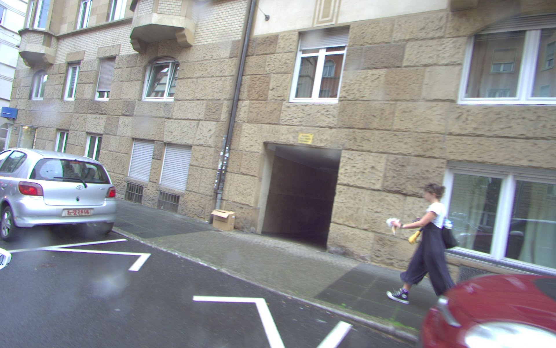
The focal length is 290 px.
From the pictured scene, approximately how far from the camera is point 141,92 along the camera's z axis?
10779 millimetres

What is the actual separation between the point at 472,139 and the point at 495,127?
0.39 meters

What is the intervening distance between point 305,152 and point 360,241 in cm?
311

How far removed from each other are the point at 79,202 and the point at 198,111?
4727mm

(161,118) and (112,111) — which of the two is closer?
(161,118)

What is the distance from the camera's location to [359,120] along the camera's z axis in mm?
6335

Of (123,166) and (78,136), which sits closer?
(123,166)

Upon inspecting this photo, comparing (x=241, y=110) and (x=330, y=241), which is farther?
(x=330, y=241)

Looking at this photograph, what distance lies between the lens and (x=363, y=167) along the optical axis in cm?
622

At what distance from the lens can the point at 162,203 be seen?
9669mm

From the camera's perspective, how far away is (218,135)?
27.7 ft

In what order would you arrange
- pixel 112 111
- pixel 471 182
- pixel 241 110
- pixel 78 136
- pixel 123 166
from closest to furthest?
pixel 471 182
pixel 241 110
pixel 123 166
pixel 112 111
pixel 78 136

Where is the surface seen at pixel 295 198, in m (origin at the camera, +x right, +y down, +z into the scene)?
(0.63, 0.63, 10.95)

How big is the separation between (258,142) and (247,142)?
35cm

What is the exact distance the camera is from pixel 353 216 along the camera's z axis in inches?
246

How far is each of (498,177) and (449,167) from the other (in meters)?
0.79

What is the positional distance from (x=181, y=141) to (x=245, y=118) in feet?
8.44

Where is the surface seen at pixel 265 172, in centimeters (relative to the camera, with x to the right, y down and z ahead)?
(-38, -26, 792)

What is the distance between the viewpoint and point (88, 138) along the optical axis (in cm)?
1257

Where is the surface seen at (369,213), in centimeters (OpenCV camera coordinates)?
(191, 65, 608)

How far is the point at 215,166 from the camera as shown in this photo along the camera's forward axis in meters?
8.39

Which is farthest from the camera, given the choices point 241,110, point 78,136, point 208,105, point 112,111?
point 78,136

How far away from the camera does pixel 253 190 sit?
7.64m
